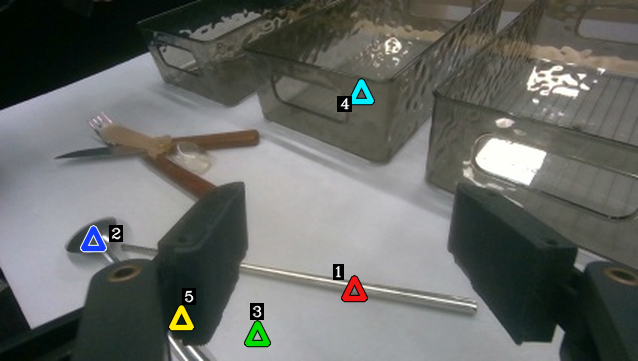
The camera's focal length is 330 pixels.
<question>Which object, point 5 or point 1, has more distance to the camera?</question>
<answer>Point 1</answer>
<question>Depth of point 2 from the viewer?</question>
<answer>23.8 cm</answer>
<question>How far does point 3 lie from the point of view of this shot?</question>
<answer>18.6 cm</answer>
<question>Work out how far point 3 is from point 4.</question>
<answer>17.3 cm</answer>
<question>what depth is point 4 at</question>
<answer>23.5 cm</answer>
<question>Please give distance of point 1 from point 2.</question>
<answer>19.2 cm</answer>
